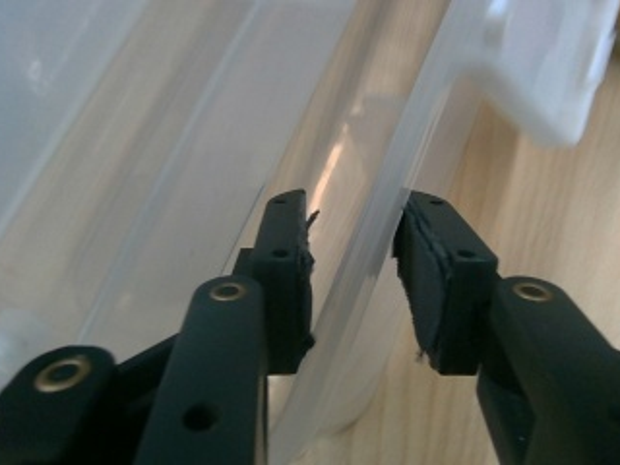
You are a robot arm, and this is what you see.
pixel (593, 165) camera distance - 6.8 in.
closest between pixel (464, 421) and pixel (202, 123) - Pixel (464, 421).
camera range to pixel (324, 183) - 8.2 in.
proximity winner pixel (405, 394) vs pixel (353, 190) - Pixel (405, 394).
depth reading for pixel (465, 188) - 7.3 in.
dist pixel (324, 183) to pixel (202, 123) - 2.9 in.
